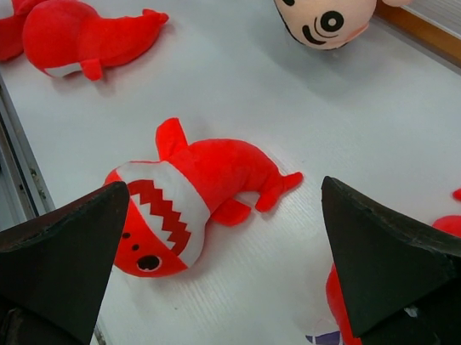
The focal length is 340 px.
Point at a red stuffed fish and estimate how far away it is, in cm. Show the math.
Pixel: (68, 39)
Edge pixels: (23, 33), (147, 49)
Size in pixels = √((147 - 23)² + (49 - 33)²) = 125 px
Real size ≈ 17.6 cm
Distance from the camera = focal length × real size / size in pixels = 340 × 17.6 / 125 = 47.9 cm
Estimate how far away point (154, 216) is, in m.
0.297
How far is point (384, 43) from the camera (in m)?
0.415
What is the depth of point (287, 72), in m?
0.436
